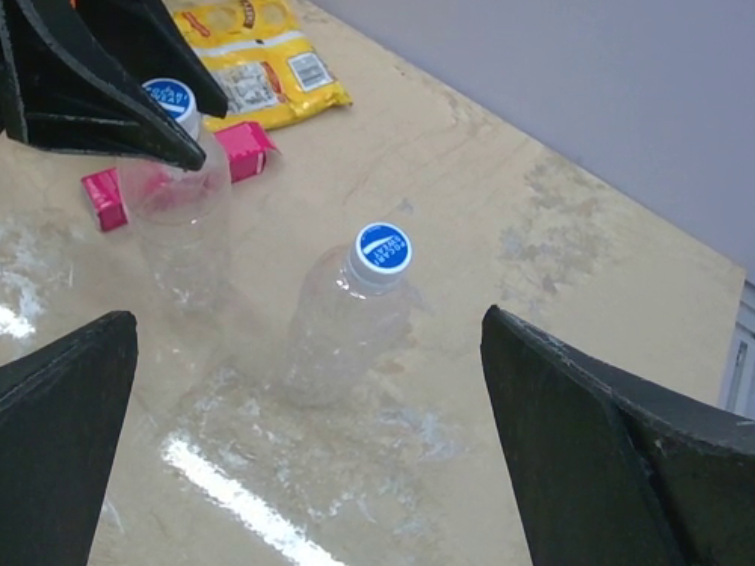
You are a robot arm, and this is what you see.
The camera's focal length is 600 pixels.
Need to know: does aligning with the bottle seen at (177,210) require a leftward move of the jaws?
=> Yep.
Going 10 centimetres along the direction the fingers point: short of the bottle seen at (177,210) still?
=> Yep.
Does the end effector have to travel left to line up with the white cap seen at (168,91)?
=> Yep.
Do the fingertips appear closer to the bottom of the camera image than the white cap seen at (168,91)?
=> Yep.
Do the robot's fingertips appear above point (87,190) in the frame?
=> Nope.
